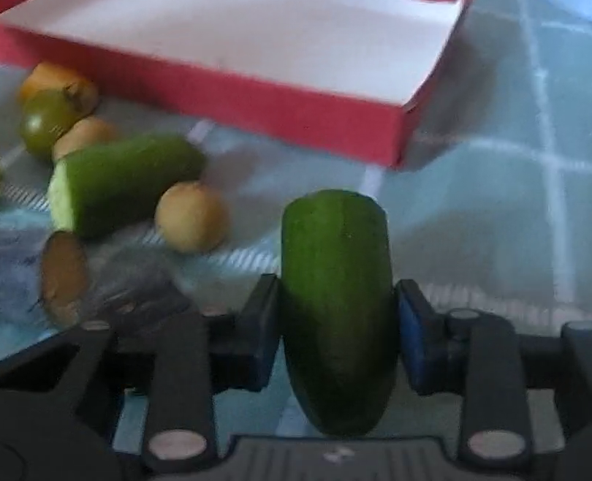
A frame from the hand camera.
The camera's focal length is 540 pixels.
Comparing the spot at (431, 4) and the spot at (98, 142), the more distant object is the spot at (431, 4).
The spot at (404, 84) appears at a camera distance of 30.0 centimetres.
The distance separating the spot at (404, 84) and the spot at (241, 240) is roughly 14.8 centimetres.
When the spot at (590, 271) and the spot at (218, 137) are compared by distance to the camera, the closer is the spot at (590, 271).
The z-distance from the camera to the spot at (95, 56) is 27.3 centimetres.
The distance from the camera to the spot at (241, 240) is 21.7 centimetres.
